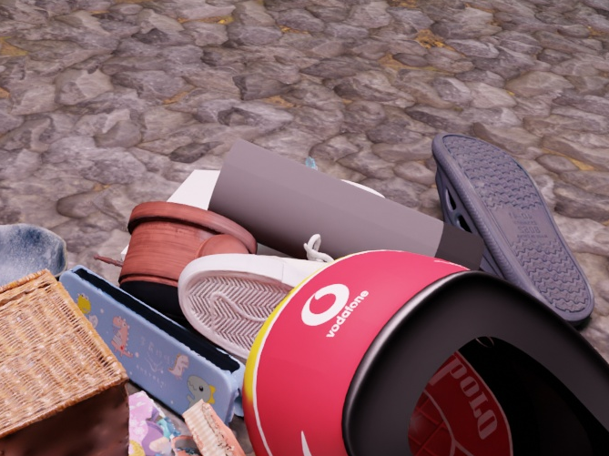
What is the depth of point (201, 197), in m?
0.870
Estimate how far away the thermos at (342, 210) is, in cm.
76.5
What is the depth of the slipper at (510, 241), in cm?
90.4
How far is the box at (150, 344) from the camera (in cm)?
70.0
